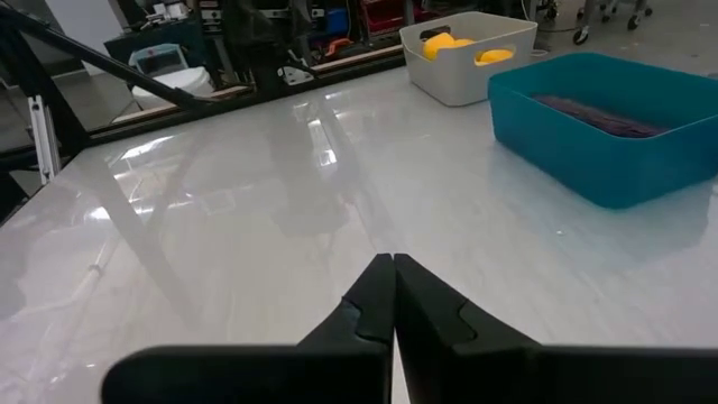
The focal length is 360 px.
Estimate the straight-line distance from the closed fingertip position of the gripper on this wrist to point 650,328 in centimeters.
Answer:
18.8

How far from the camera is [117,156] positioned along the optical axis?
60.1 cm

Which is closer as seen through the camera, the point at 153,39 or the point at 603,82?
the point at 603,82

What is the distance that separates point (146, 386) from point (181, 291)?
0.299m

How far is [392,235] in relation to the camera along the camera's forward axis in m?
0.311

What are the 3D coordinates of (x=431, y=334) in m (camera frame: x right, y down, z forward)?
(0.013, 0.024, 0.067)

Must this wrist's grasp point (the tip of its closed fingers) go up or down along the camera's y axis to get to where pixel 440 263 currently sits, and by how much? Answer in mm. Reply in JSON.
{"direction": "down", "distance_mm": 27}

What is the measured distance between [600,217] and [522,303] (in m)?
0.112

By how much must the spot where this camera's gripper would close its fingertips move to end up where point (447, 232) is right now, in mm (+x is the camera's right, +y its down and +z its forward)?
(60, 6, 191)

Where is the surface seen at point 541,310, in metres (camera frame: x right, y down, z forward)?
(0.113, 0.068, 0.226)

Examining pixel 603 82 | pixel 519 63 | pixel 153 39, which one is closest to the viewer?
pixel 603 82

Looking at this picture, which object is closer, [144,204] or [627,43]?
[144,204]

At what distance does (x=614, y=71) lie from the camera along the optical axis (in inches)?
14.25

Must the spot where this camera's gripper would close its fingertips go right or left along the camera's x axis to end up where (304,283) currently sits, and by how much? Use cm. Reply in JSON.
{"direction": "left", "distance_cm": 5.5}

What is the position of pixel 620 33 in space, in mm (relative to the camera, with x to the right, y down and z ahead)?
(2446, -1600, 3377)

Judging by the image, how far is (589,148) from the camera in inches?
10.65

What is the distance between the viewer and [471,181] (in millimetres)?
354

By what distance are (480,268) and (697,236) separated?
15.1cm

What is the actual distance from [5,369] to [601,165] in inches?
18.26

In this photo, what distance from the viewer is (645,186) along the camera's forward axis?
0.269 m

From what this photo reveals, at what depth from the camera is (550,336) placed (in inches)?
8.31

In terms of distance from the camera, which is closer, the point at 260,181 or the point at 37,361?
the point at 37,361

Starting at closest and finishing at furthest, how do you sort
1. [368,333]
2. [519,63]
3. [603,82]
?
[368,333]
[603,82]
[519,63]

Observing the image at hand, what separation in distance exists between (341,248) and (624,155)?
0.722 feet

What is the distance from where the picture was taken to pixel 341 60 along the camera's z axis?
0.786 meters

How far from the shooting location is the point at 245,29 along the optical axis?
0.456m

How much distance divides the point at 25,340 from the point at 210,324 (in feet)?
0.521
